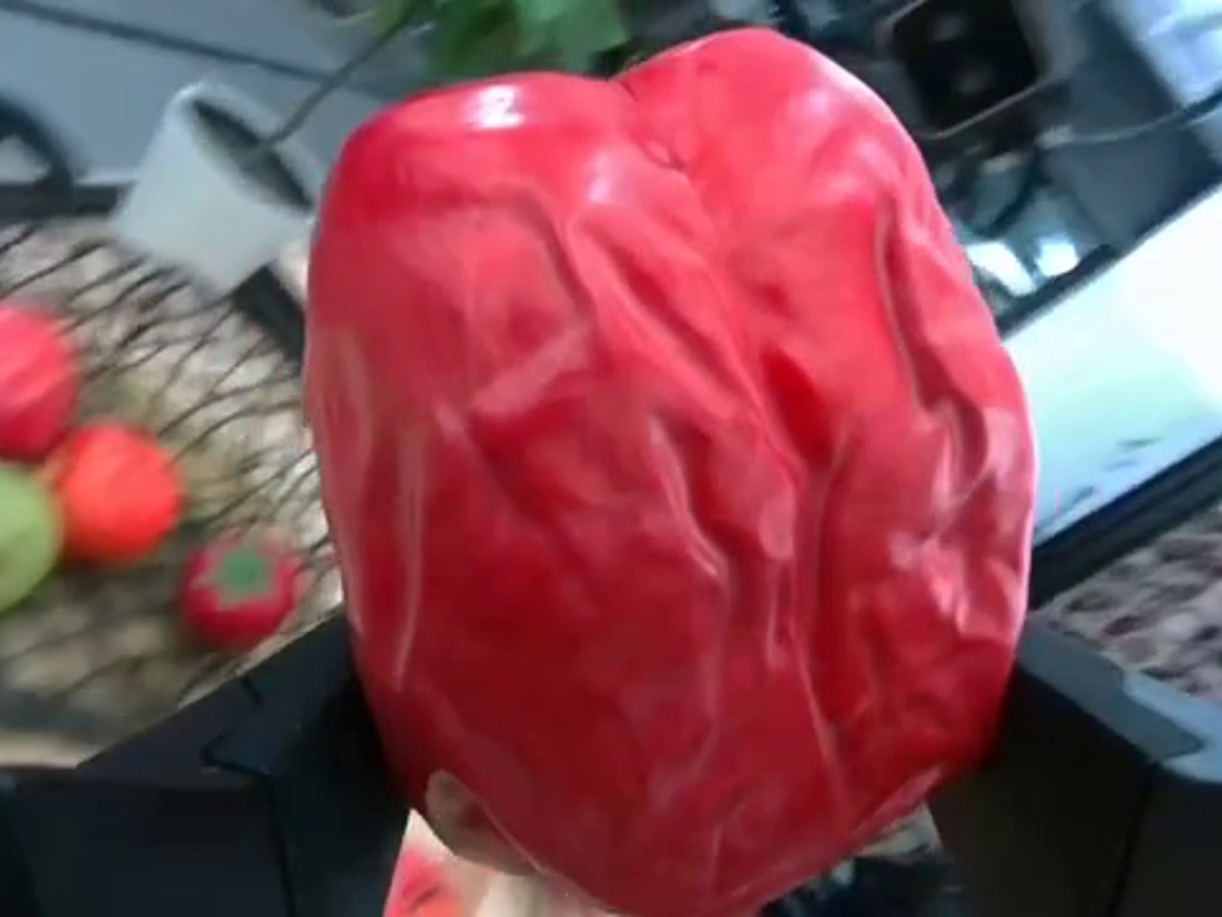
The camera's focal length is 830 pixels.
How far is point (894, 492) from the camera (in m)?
0.069
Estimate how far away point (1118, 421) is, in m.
3.933
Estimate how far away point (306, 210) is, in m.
0.694
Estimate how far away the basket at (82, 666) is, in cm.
44.5
